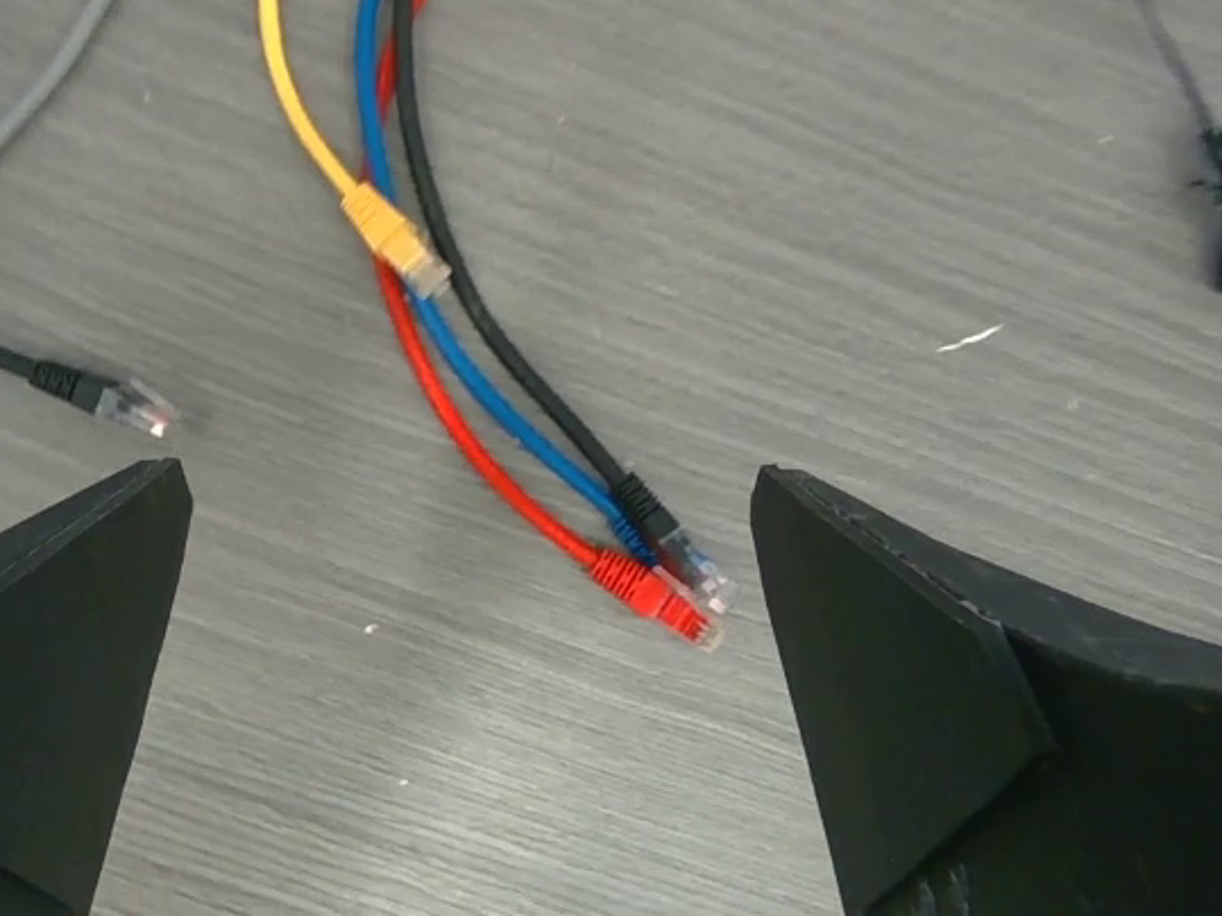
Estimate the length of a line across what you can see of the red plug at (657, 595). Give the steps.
Physical size ≈ 4.3 cm
Edges: (594, 561), (719, 629)
Size in the image = √((719 − 594)² + (629 − 561)²) = 142 px
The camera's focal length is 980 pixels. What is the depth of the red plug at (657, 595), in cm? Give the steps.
Depth = focal length × physical size ÷ size in the image = 980 × 4.3 ÷ 142 = 29.7 cm
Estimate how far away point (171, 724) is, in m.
0.28
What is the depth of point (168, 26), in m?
0.32
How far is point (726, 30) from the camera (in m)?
0.34
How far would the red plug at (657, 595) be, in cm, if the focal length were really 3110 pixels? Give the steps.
Depth = focal length × physical size ÷ size in the image = 3110 × 4.3 ÷ 142 = 94.2 cm
